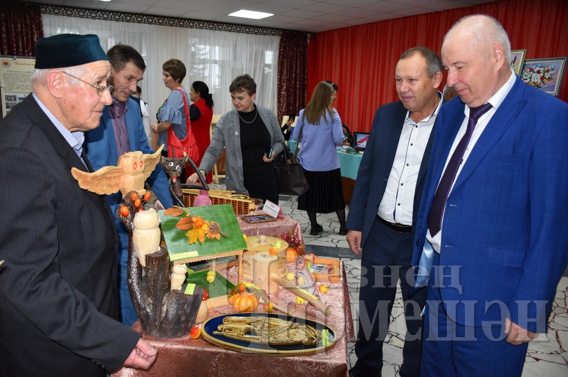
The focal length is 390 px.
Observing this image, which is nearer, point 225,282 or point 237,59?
point 225,282

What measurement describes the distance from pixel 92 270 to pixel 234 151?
2.13 meters

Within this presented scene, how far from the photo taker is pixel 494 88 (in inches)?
53.9

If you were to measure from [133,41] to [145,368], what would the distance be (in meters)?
8.19

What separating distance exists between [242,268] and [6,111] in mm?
5322

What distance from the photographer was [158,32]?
8.13m

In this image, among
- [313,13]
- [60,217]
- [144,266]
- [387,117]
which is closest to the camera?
[60,217]

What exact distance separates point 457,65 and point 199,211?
1.14 meters

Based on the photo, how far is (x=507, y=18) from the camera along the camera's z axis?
600 cm

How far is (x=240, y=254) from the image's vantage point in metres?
1.74

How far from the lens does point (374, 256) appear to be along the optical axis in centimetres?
207

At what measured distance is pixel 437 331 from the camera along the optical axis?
5.08ft

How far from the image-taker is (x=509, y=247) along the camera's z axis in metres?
1.34

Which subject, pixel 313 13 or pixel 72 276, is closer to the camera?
pixel 72 276

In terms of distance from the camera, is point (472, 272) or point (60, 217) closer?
point (60, 217)

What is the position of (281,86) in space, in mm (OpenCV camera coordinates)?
(-72, -2506, 9562)

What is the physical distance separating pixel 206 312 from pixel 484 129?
3.94ft

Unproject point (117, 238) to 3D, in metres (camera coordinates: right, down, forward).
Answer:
(-0.54, 0.16, 1.25)

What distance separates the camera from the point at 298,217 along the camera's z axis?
18.1 feet

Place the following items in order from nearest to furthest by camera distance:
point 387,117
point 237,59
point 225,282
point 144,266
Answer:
point 144,266, point 225,282, point 387,117, point 237,59

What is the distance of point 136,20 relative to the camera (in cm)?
788

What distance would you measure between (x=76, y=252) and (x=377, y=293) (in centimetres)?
156

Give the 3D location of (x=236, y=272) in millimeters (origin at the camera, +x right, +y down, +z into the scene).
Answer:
(-227, 400, 1864)
